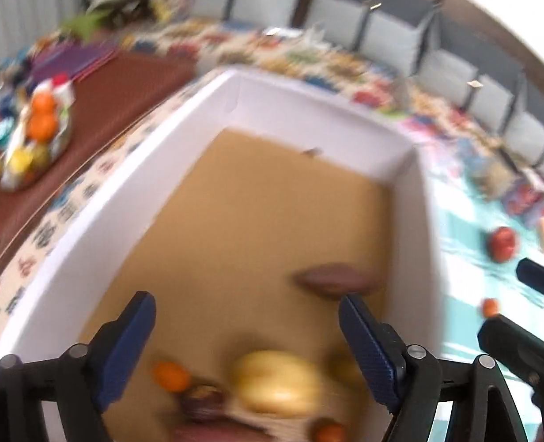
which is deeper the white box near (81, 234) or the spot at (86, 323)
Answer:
The spot at (86, 323), I'd say.
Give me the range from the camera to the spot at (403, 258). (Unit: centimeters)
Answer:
It's about 28.9 centimeters away.
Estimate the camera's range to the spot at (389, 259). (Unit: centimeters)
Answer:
Roughly 33.0 centimeters from the viewpoint.
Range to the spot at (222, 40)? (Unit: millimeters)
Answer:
It's 885 millimeters away.
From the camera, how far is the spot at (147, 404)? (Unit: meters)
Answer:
0.186 meters, roughly.
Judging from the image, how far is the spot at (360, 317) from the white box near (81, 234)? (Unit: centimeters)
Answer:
Best guess: 20.2 centimeters.
